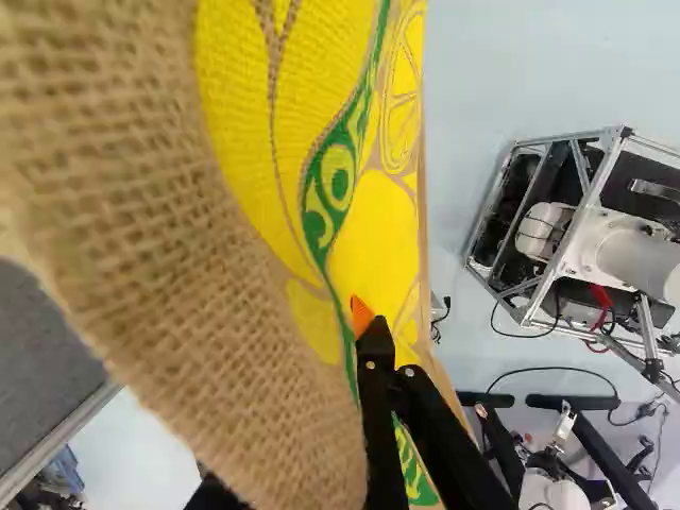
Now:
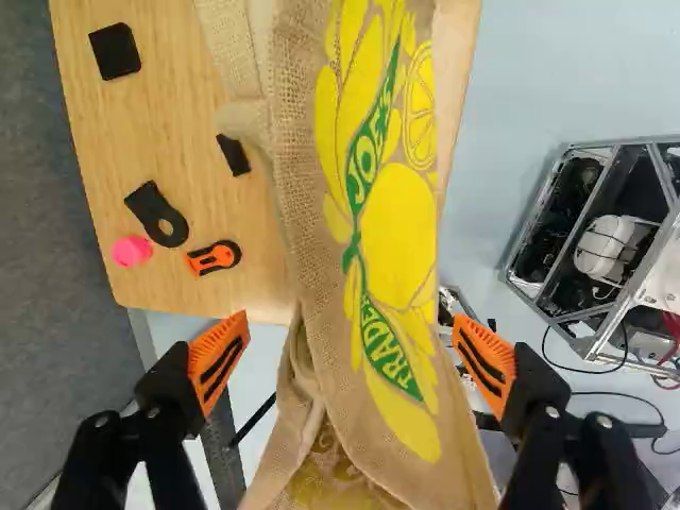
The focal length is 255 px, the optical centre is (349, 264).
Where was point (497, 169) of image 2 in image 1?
[456, 165]
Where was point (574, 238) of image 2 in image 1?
[516, 224]
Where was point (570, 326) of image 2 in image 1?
[511, 299]
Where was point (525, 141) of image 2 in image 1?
[479, 140]
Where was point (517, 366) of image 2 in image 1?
moved
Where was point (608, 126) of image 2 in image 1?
[552, 126]
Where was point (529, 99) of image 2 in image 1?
[482, 101]
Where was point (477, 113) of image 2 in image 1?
[436, 114]
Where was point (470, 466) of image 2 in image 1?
hidden
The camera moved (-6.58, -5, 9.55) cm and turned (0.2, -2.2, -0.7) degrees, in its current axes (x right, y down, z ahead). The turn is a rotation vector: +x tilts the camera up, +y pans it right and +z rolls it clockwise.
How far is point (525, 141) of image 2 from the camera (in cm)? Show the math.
Match in image 1: (479, 140)
Lens distortion: small
Corrected for the turn = (479, 140) rotated by (-0.2, 2.2, 0.7) degrees = (493, 140)
Parallax in x = 493 - 525 = -32 px
Pixels from centre = 493 - 349 = 144 px
Depth = (focal length × move right - pixels from centre × move ahead) / parallax = (255 × (-6.58) - 144 × 9.55) / (-32) = (-1677.9 - 1375.2) / (-32) = -3053.1 / (-32) = 95.4 cm
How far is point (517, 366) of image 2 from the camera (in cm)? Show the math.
Match in image 1: it moved, so can't triangulate
Depth ≈ 12.1 cm
